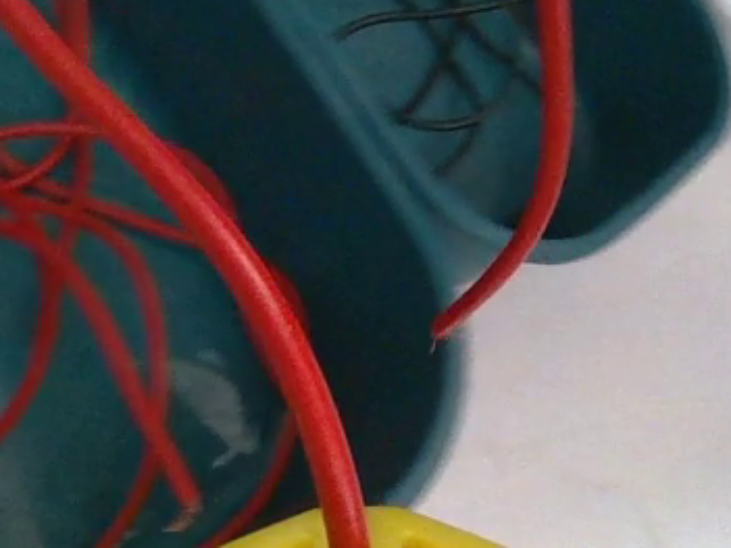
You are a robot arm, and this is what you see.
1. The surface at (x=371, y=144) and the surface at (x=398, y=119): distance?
Roughly 0.093 m.
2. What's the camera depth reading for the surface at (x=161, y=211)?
Estimated at 0.228 m.
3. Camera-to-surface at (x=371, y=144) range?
Depth: 0.194 m.
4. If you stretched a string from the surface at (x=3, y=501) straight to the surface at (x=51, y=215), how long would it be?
0.072 m
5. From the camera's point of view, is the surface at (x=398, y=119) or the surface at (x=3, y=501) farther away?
The surface at (x=398, y=119) is further.
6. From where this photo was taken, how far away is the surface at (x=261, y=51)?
0.199 m or so.
